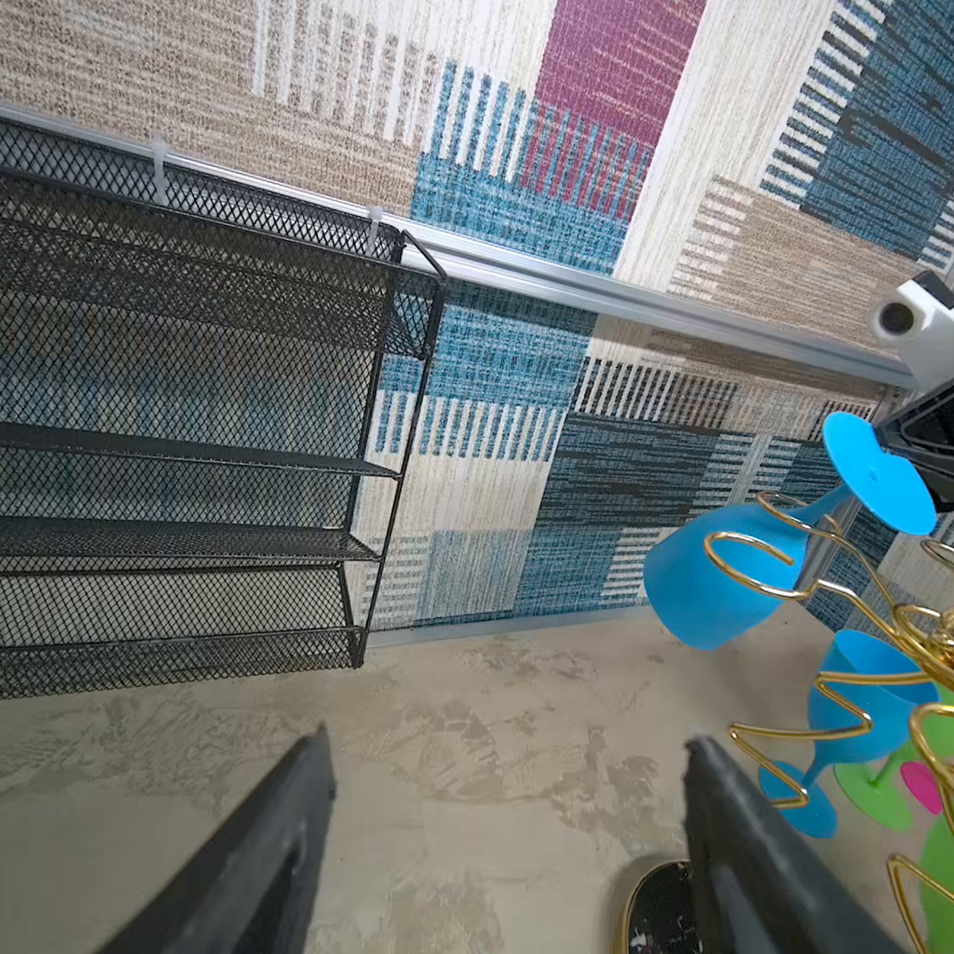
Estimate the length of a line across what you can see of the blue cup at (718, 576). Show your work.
Real size: about 10.9 cm
Edge pixels: (658, 615), (795, 528)
Apparent size = sqrt((795 - 658)^2 + (615 - 528)^2) = 162 px
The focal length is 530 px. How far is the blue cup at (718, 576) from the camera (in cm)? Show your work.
Distance from the camera = focal length * real size / apparent size = 530 * 10.9 / 162 = 35.7 cm
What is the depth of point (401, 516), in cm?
56.7
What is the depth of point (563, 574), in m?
0.705
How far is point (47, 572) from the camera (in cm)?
42.4
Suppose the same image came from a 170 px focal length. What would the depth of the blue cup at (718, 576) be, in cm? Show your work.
Distance from the camera = focal length * real size / apparent size = 170 * 10.9 / 162 = 11.4 cm
